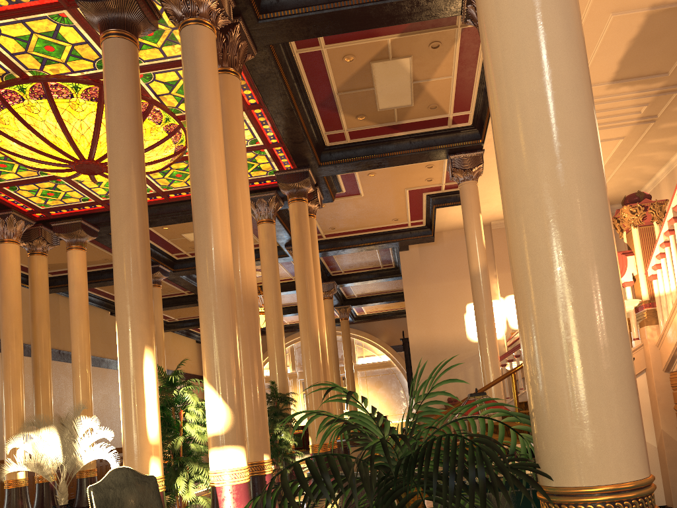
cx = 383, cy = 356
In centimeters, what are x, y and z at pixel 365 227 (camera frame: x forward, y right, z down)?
(1489, -53, -335)

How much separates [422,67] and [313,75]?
5.20 feet

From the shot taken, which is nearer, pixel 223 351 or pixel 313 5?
pixel 223 351

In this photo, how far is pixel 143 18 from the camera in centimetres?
599

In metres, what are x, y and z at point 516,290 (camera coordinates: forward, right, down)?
(1.96, 0.45, -0.23)

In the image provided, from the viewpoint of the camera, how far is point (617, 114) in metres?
10.7

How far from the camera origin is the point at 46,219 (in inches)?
472

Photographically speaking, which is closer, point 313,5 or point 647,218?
point 647,218

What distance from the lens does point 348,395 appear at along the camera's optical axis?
1798 mm

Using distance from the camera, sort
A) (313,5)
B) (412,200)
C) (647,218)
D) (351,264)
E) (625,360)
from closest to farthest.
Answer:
(625,360) → (647,218) → (313,5) → (412,200) → (351,264)

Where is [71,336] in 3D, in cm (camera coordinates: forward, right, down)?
(1142, -620, -40)

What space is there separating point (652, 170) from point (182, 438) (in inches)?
491

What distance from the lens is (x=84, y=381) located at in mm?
11334

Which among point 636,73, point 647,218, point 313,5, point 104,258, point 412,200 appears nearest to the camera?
point 647,218

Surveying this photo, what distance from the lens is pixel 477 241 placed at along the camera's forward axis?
10513mm

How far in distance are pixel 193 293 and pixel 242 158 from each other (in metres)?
13.8

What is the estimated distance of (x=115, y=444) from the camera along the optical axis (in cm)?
1928

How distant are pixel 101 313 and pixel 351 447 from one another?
1105 cm

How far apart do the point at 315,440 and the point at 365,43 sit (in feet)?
20.3

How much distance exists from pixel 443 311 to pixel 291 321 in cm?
1196

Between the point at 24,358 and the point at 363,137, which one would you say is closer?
the point at 363,137

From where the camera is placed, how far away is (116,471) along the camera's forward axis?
3.92m

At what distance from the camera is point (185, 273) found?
52.6ft
